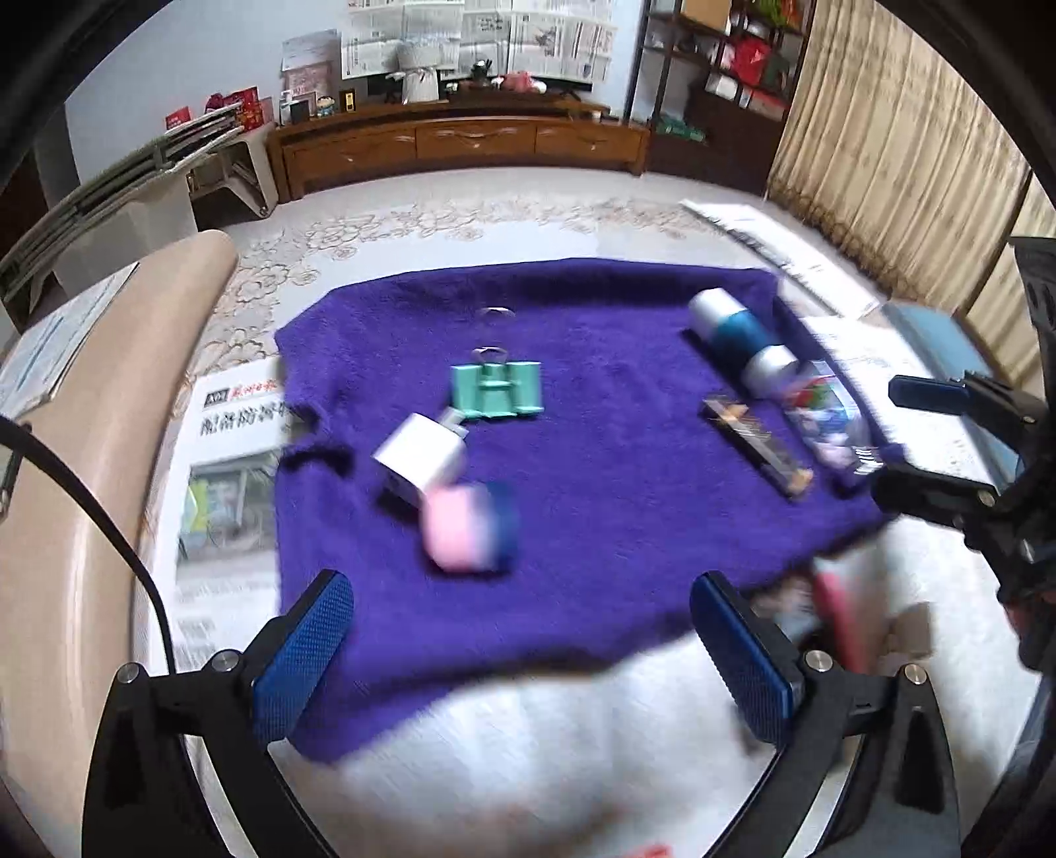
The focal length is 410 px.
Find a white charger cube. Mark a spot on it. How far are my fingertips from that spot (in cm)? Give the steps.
Where the fingertips would meet: at (520, 565), depth ≈ 13.1 cm
White charger cube: at (418, 455), depth ≈ 15.9 cm
Ahead = object depth − fingertip depth = 15.9 − 13.1 = 2.8 cm
Right of the fingertips ≈ -4.1 cm
Down from the fingertips ≈ -3.6 cm
Straight-line distance = √(ahead² + right² + down²) = √(2.8² + (-4.1)² + (-3.6)²) = 6.1 cm
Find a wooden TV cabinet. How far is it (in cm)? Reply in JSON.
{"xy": [461, 142], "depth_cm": 142.4}
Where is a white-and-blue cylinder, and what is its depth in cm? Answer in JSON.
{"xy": [738, 344], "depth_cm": 22.1}
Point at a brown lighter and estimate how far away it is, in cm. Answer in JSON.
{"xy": [758, 445], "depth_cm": 19.8}
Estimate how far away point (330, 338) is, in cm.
19.0
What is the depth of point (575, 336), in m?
0.24
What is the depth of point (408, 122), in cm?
127.7
